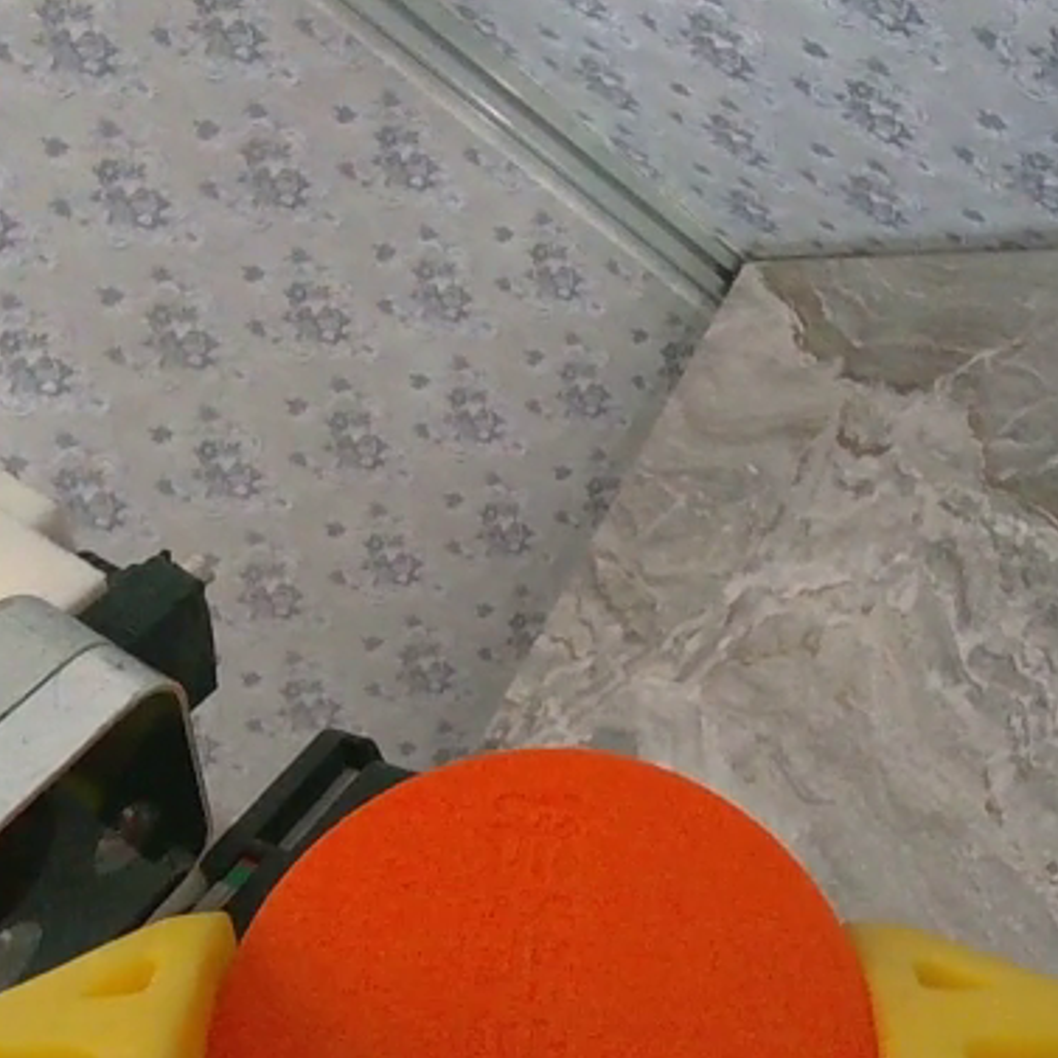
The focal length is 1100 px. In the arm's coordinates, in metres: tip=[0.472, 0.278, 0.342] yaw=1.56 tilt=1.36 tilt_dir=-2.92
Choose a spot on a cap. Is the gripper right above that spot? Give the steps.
Cap: at (534, 1020)
Spot straight below the gripper: (535, 985)
Gap right in the picture ≈ 0.012 m
Gap up in the picture ≈ -0.010 m
Picture right, in the arm's axes = (cos(yaw), sin(yaw)) = (cos(1.56), sin(1.56)) = (0.011, 1.000)
Picture up, in the arm's axes = (-sin(yaw), cos(yaw)) = (-1.000, 0.011)
Move = gap right × picture right + gap up × picture up = 0.012 × (0.011, 1.000) + (-0.010) × (-1.000, 0.011) = (0.010, 0.012) m
New position = tip + move = (0.472, 0.278) + (0.010, 0.012) = (0.482, 0.290) m
Length of the move = √(0.010² + 0.012²) = 0.016 m
Lined up (within 0.02 m)? 0.016 < 0.02, so yes
